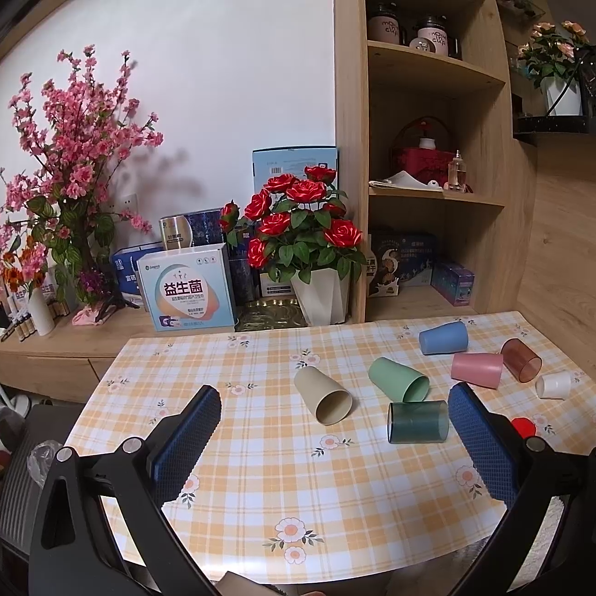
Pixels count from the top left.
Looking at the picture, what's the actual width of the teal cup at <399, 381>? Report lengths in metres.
0.065 m
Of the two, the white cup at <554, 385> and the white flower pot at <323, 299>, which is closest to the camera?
The white cup
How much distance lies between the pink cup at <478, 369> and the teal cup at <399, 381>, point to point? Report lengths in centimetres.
17.6 cm
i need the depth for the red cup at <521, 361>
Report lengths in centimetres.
50.2 cm
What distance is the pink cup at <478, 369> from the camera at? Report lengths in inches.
19.6 in
